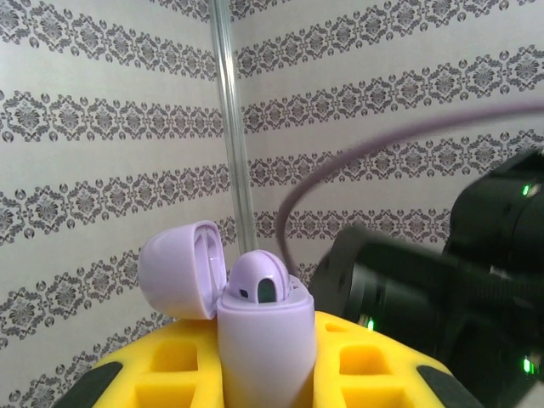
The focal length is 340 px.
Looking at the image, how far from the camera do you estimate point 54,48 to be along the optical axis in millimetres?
503

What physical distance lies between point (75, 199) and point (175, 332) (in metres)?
0.533

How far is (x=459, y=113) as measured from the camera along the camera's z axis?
23.65 inches

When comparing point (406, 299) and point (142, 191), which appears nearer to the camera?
point (406, 299)

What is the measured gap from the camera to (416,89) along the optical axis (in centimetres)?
63.0

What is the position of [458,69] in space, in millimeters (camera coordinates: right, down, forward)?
(342, -245, 588)

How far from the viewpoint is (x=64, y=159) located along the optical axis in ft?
1.678

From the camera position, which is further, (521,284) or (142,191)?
(142,191)

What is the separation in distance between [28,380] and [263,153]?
61.7cm

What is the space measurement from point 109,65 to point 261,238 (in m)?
0.518

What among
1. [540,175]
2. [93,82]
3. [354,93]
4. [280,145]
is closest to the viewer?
[540,175]

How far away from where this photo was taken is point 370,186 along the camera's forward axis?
71.0 centimetres

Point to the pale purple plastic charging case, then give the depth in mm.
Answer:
(262,327), 61 mm

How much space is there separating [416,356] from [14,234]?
0.540 metres

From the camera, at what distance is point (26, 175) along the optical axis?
468 mm

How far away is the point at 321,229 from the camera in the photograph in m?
0.788

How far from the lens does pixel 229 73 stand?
0.819m

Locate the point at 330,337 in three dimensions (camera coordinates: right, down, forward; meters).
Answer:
(0.014, 0.028, 0.072)
